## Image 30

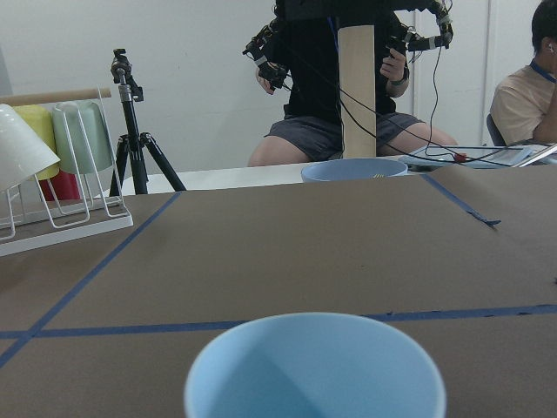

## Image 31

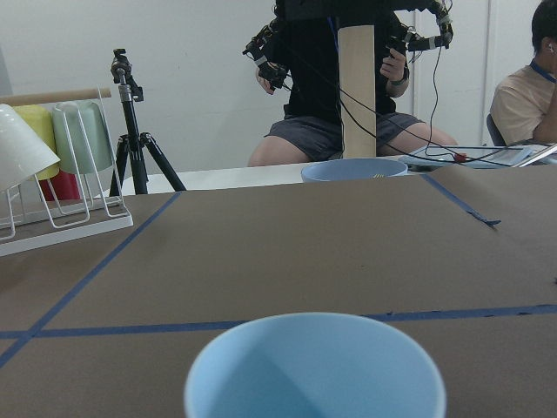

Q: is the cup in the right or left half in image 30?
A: left
